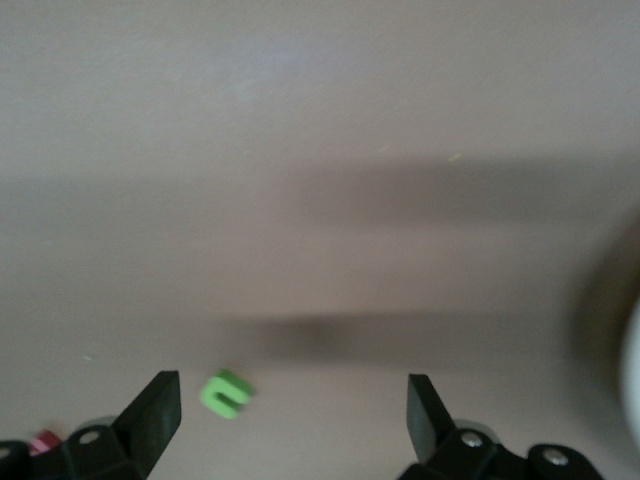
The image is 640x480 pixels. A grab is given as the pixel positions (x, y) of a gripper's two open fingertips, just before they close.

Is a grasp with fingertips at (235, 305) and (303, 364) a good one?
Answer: No

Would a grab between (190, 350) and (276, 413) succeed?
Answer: Yes

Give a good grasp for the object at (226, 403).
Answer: [[194, 370], [256, 413]]

